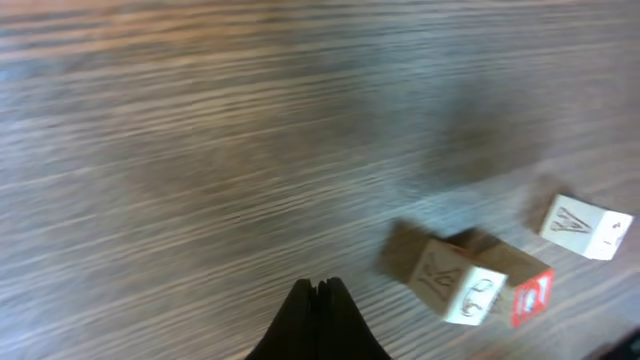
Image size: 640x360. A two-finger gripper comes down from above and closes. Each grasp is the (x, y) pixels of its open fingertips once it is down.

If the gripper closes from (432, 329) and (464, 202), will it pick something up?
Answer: Yes

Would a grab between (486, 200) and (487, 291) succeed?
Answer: No

